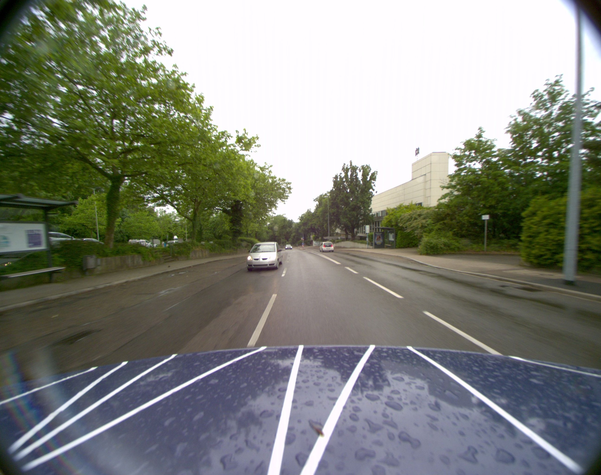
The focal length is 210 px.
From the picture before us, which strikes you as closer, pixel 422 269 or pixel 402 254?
pixel 422 269

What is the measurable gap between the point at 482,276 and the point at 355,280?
16.7ft

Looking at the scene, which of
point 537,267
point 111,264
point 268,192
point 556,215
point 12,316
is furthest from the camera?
point 268,192

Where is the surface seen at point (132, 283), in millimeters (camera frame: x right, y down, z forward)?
(-7190, 1861, 8972)

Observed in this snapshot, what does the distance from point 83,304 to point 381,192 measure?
54.4 metres

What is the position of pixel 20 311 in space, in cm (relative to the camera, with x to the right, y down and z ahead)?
(-721, 183, 541)

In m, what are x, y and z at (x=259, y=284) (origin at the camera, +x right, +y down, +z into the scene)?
(-1.65, 1.75, 8.29)

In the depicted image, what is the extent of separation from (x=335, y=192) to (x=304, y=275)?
32178 mm

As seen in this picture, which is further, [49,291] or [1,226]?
[49,291]

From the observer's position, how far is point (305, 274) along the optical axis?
10187 mm

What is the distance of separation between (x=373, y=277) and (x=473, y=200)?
44.2ft

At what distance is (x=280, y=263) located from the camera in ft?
43.7

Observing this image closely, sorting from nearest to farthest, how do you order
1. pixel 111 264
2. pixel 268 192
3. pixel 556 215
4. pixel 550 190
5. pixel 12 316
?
pixel 12 316, pixel 556 215, pixel 111 264, pixel 550 190, pixel 268 192

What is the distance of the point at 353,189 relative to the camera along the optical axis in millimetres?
37440

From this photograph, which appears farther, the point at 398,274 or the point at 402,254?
the point at 402,254

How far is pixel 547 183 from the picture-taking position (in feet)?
45.1

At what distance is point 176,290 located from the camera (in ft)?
25.3

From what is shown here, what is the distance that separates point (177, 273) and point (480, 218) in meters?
21.6

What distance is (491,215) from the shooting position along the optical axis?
643 inches

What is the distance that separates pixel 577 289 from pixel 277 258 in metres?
10.8

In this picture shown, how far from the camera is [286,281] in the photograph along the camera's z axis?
28.5 ft

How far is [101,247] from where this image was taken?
10611 mm

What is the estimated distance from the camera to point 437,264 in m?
11.9
